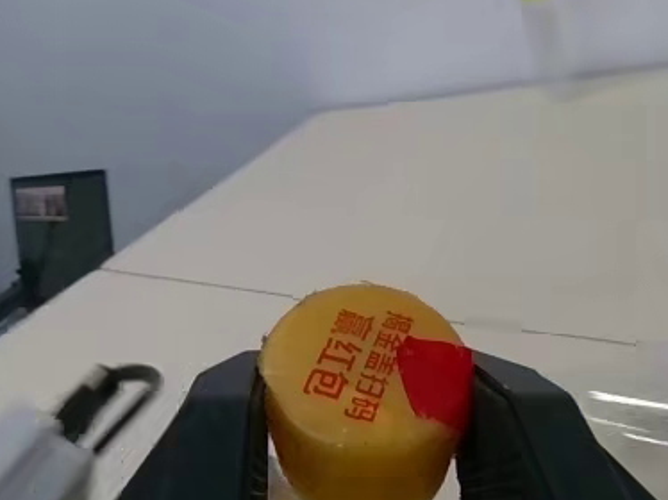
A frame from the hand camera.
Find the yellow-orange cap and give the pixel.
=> 359,400
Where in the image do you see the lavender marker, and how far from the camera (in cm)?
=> I can't see the lavender marker here.
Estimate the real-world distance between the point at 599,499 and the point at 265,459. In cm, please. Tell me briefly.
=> Approximately 3.7 cm.
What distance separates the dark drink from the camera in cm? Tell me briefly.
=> The camera can't see the dark drink from here.
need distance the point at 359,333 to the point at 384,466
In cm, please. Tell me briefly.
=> Somewhere around 1.8 cm.
